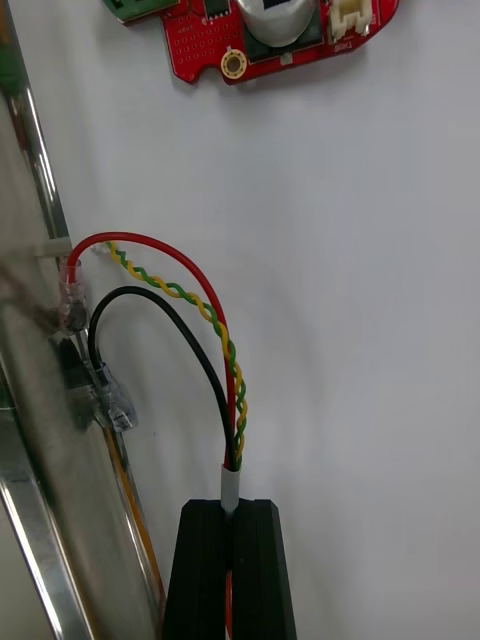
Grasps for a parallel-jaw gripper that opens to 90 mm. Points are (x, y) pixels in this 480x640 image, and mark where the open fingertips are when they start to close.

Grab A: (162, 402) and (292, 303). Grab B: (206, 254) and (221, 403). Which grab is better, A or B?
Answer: A

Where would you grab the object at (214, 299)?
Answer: [[147, 348], [262, 286]]

